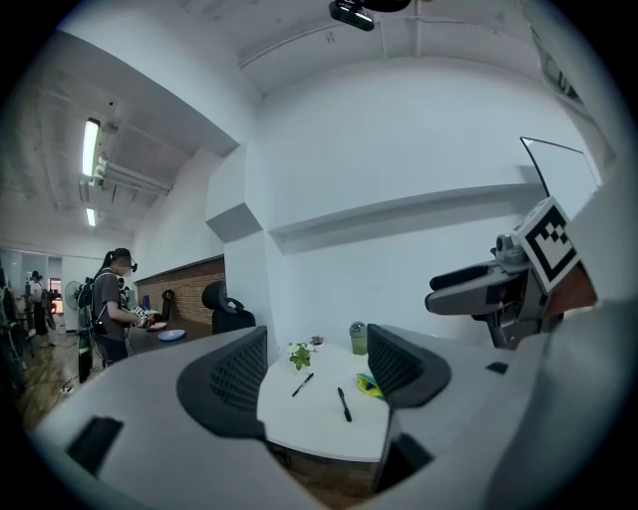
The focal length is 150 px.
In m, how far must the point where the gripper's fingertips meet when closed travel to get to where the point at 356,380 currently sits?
0.546

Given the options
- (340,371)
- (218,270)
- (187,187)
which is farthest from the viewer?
(187,187)

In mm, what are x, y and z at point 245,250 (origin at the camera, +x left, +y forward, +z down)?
(490, 942, -23)

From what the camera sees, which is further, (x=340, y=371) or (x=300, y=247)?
(x=300, y=247)

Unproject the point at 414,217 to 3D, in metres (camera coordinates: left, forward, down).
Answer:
(-0.550, 0.777, -0.211)

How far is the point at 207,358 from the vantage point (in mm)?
43

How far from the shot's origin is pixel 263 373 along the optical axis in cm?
7.5

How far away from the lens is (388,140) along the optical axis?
2.287ft

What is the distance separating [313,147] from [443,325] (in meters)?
1.336

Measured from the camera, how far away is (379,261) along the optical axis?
2.720 ft

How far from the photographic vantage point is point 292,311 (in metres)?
0.987

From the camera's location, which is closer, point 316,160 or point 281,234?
point 316,160

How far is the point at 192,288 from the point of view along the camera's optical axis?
1.507 m

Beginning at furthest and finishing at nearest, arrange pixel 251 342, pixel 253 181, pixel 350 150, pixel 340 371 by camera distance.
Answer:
1. pixel 253 181
2. pixel 350 150
3. pixel 340 371
4. pixel 251 342

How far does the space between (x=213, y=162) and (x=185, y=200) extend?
1.033 meters

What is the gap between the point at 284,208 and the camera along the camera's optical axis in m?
0.881

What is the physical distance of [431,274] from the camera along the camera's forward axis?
2.373 feet

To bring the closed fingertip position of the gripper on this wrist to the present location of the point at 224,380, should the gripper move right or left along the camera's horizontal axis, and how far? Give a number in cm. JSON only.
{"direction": "left", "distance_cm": 4.6}

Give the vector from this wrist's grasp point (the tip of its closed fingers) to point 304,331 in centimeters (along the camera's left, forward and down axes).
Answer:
(10.8, 83.7, 46.9)

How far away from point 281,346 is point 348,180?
3.414 feet

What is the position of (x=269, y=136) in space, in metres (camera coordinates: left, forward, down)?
(0.401, 1.001, -0.947)

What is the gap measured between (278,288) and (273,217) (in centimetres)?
44.8

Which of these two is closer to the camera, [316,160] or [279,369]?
[279,369]

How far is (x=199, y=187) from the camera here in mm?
1396

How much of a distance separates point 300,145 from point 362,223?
2.209 ft

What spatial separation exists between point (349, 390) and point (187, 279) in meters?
2.136

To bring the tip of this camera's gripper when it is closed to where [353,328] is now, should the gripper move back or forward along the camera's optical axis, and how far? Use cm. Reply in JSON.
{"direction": "forward", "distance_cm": 53.7}
